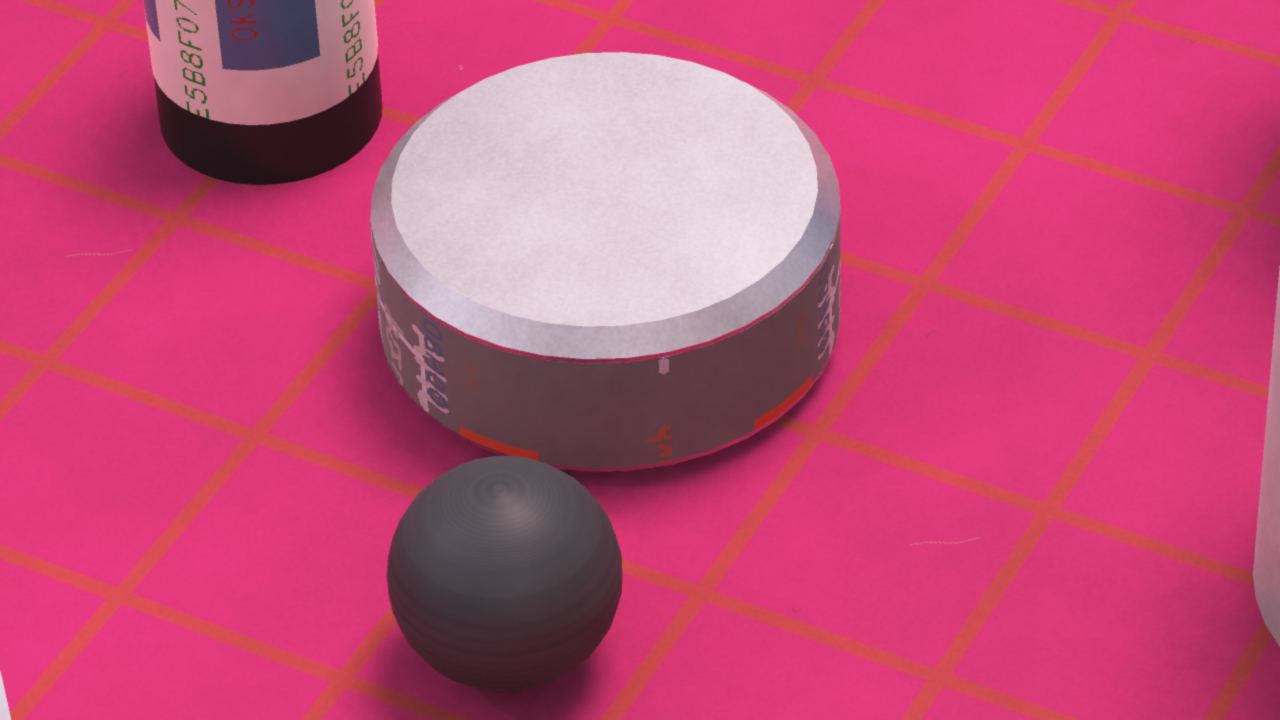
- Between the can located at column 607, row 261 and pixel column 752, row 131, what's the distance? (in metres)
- 0.044 m
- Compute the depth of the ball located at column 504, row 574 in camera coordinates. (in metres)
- 0.744 m
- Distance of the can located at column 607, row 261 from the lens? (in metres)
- 0.800 m
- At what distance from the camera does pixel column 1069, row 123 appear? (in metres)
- 0.880 m
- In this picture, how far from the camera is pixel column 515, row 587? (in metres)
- 0.744 m
